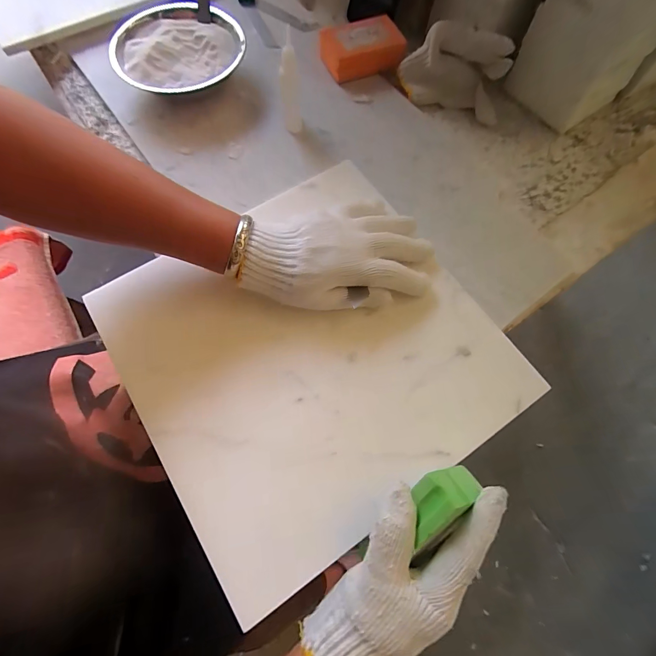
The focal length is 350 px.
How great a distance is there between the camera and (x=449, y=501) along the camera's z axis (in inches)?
8.96

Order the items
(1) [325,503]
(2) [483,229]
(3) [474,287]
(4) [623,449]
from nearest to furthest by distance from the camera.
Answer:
(1) [325,503]
(3) [474,287]
(2) [483,229]
(4) [623,449]

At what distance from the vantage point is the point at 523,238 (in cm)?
37.6

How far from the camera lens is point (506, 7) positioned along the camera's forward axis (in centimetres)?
37.6

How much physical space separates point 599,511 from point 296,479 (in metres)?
1.179

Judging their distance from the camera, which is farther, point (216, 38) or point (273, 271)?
point (216, 38)

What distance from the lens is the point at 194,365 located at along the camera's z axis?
0.304 meters

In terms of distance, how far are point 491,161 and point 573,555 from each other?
1155mm

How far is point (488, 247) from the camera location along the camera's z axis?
1.203ft

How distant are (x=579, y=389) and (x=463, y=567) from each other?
1306 millimetres

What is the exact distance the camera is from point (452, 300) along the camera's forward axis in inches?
12.95

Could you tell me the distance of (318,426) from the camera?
28.9 cm

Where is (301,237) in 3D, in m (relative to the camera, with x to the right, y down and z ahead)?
(-0.022, -0.076, 0.291)

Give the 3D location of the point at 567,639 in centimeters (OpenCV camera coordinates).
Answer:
(65.0, 84.4, 94.2)

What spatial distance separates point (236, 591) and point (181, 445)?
11.3 cm

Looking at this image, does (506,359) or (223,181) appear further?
(223,181)

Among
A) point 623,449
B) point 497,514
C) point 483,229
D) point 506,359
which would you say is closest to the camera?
point 497,514

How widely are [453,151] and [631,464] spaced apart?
1.279m

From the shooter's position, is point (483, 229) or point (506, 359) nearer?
point (506, 359)

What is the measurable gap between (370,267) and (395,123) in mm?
239

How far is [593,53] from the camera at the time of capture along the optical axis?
0.363m

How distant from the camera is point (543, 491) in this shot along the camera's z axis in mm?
1052

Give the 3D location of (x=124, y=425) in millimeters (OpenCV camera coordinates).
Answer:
(-218, 104, 373)
